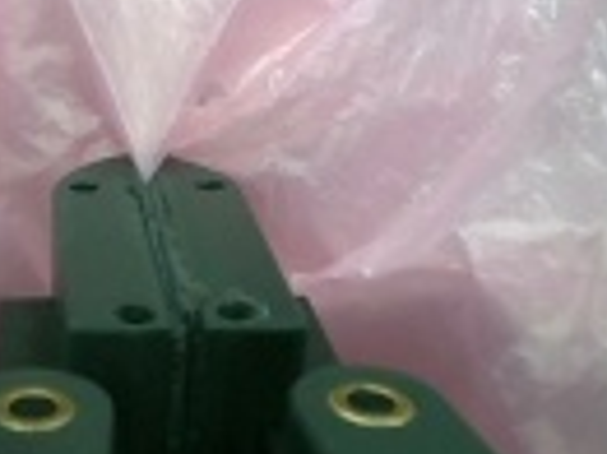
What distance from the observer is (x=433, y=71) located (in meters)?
0.13

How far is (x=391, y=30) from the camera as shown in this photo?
12.8 cm

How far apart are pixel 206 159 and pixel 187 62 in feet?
0.04

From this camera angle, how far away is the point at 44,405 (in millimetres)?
70

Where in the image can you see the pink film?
(280, 30)

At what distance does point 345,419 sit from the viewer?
7.3cm

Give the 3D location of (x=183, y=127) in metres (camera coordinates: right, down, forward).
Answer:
(-0.015, -0.012, 0.122)

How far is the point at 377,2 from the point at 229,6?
0.02m

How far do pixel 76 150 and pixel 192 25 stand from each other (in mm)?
21

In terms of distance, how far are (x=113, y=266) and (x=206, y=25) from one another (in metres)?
0.04

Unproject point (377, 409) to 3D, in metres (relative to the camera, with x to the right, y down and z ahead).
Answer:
(0.005, 0.013, 0.077)

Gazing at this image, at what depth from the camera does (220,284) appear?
0.280 ft

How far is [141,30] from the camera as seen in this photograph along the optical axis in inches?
4.74

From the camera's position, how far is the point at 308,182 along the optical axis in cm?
12.1

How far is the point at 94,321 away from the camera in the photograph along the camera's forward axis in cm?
7.7
